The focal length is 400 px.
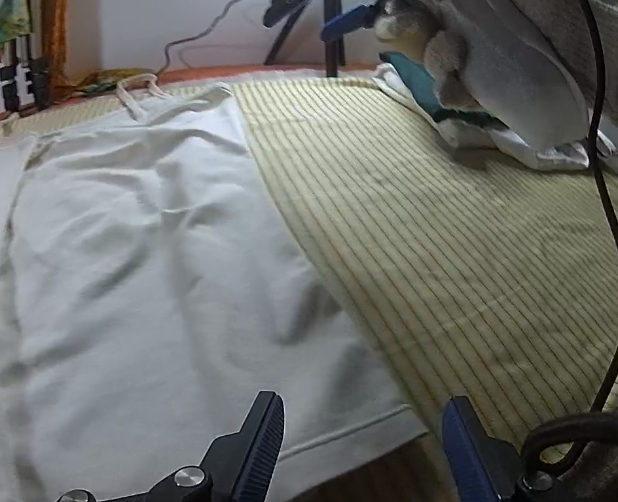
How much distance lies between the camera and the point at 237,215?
254mm

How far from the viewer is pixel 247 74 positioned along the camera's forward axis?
511 mm

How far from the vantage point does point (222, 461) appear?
8.1 cm

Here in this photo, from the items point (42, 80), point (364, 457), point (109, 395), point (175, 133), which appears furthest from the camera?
point (42, 80)

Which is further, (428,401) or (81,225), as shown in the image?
(81,225)

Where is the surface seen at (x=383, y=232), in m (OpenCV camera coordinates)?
(0.050, -0.013, 0.268)

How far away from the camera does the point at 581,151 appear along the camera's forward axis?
398mm

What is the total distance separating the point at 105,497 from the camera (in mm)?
123

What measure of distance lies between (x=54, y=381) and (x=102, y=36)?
51.5cm

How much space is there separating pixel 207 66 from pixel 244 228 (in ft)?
1.424

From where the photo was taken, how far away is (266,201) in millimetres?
270

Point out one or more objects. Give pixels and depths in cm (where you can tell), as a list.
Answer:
- black cable (615, 234)
- yellow striped cloth (471, 234): 27.6 cm

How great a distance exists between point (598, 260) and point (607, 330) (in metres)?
0.084

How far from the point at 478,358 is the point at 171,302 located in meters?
0.166

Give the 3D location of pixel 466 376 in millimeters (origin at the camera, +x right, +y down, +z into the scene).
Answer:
(80, 64, 186)

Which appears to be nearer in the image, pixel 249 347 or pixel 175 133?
pixel 249 347

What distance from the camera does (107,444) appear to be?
14.0cm

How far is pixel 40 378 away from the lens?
0.518 ft
